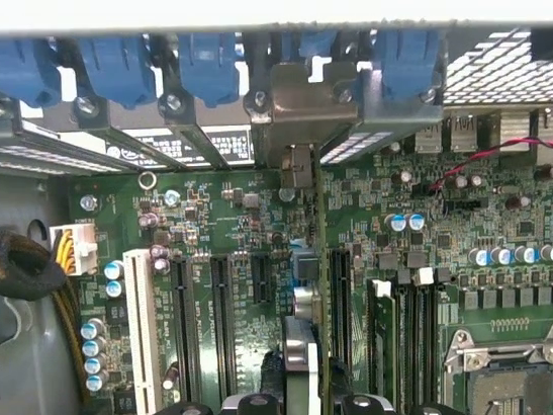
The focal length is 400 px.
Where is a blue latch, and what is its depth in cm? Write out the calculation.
Location: (208, 67)
Edges: (181, 72), (234, 66)
Apparent span = √((234 − 181)² + (72 − 66)²) = 53 px
Actual span ≈ 1.1 cm
Distance from the camera = focal length × actual span ÷ apparent span = 400 × 1.1 ÷ 53 = 8.3 cm
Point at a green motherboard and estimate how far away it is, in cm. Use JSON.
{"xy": [224, 223], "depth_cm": 20.6}
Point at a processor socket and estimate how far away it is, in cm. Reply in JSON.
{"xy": [507, 384], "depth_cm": 22.1}
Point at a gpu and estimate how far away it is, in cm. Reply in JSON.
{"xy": [302, 363], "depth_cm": 13.2}
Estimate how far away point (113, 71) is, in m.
0.080
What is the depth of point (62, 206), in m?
0.200
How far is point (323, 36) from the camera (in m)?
0.084
